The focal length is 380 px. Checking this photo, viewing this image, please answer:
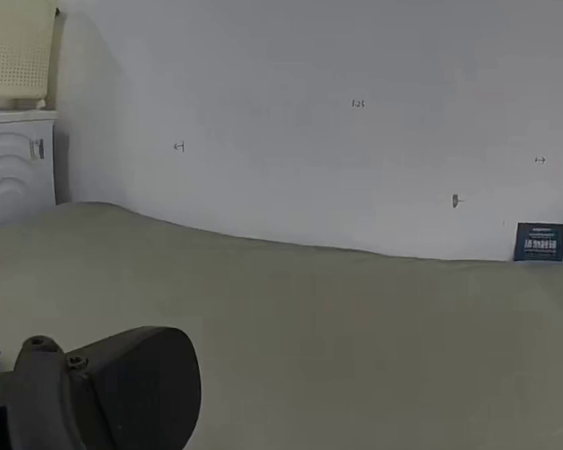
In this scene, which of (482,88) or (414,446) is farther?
(482,88)

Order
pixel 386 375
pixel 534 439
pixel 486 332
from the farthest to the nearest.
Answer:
pixel 486 332 > pixel 386 375 > pixel 534 439

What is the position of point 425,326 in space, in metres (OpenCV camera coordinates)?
(0.283, 0.219, 0.743)

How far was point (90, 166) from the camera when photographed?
5.082 feet

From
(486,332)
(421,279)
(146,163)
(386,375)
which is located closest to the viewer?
(386,375)

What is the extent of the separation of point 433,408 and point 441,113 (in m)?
0.871

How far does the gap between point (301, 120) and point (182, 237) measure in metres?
0.542

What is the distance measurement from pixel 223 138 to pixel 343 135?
1.384ft

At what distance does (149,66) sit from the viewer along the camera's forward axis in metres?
1.347

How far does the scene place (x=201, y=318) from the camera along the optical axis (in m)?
0.785

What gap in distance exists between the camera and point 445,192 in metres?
1.112

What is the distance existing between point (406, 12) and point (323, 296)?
34.27 inches

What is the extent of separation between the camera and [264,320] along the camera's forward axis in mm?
791

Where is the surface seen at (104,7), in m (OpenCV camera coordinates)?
(-0.819, -0.823, 1.369)

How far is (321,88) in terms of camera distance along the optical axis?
1.155 m

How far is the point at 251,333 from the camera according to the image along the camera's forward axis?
74.3cm

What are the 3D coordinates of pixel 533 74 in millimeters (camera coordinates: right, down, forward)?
(760, -456, 919)

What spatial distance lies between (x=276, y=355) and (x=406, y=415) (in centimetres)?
25.2

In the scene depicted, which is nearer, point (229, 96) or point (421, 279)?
point (421, 279)

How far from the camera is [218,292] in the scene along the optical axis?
89.9 cm

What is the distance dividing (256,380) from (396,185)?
780 millimetres

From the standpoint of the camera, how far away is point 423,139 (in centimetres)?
109.1

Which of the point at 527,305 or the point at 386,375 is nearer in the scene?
the point at 386,375
